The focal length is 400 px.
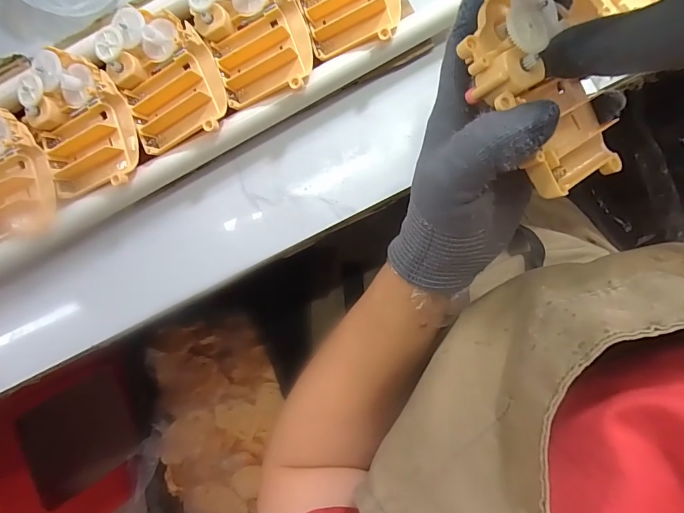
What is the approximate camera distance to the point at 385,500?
7.24 inches

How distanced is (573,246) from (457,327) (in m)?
0.203

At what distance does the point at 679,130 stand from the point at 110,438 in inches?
47.00

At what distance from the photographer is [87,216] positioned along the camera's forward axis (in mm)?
264

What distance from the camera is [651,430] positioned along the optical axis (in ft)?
0.488

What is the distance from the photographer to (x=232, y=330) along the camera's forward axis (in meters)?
0.923

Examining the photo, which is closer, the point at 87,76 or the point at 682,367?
the point at 682,367

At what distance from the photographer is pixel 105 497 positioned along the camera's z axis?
2.709 feet

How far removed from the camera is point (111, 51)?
258 millimetres

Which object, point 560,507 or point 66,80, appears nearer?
point 560,507

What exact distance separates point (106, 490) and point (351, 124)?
0.905m

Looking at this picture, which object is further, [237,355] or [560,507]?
[237,355]

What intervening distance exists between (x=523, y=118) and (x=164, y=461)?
38.42 inches

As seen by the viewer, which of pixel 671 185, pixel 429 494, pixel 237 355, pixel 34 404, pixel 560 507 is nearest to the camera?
pixel 560 507

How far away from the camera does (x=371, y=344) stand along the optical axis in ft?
0.807

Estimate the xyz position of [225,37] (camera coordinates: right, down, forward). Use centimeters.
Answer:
(-8.2, -15.5, 26.9)

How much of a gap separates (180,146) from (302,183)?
0.290 ft

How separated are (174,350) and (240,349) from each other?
144 millimetres

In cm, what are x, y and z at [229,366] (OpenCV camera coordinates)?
(-25.1, 24.0, 90.6)

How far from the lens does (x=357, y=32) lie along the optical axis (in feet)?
0.895

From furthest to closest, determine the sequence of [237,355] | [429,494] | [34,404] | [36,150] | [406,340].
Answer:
[237,355], [34,404], [36,150], [406,340], [429,494]

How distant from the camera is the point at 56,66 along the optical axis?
0.265 meters

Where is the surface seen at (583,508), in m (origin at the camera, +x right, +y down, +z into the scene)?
(0.086, 0.089, 0.147)
